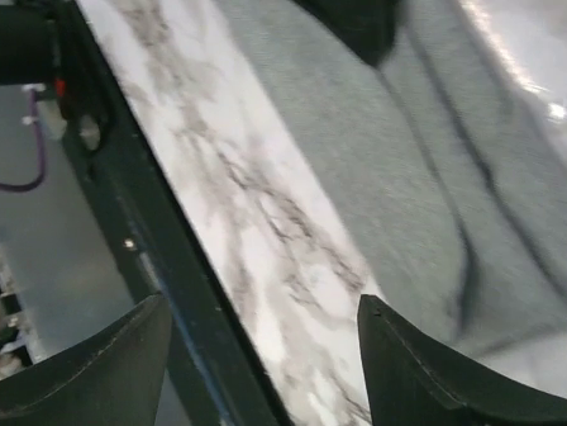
1. I'm trying to figure out if the point at column 395, row 230 or the point at column 539, row 308 is closer to the camera. Which?
point at column 539, row 308
2. The point at column 110, row 389 — depth in centimetres? Just the number.
9.5
3. Which is farther away in this picture, the point at column 295, row 323 or the point at column 15, row 287?
point at column 15, row 287
4. Let me know the depth of the point at column 499, row 184. (in centimetres) Just the number.
19.5
